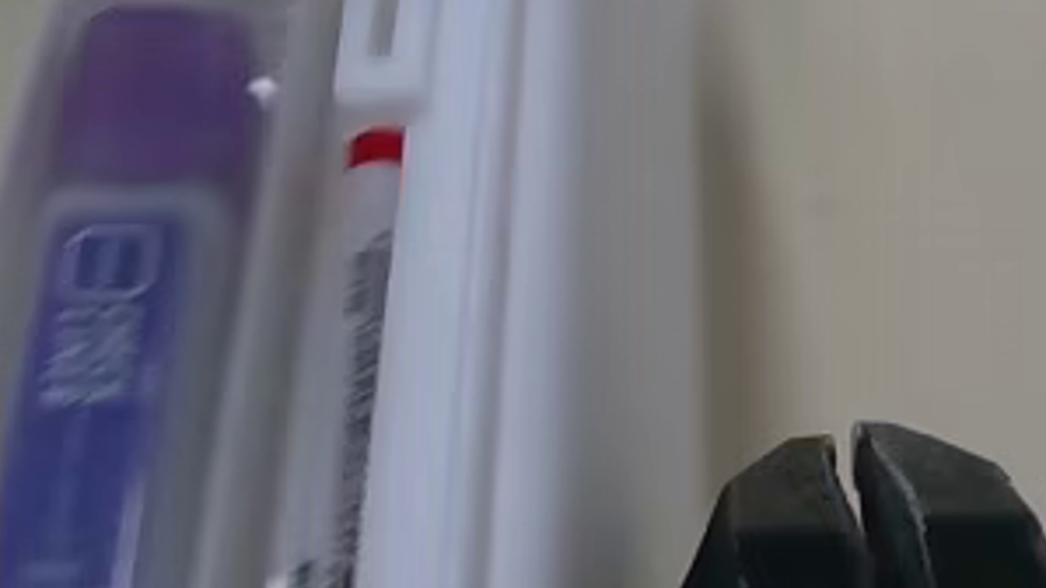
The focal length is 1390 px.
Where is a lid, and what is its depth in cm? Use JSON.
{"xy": [155, 110], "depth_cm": 20.6}
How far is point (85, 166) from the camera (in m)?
0.198
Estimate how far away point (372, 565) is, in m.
0.083
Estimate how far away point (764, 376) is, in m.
0.217
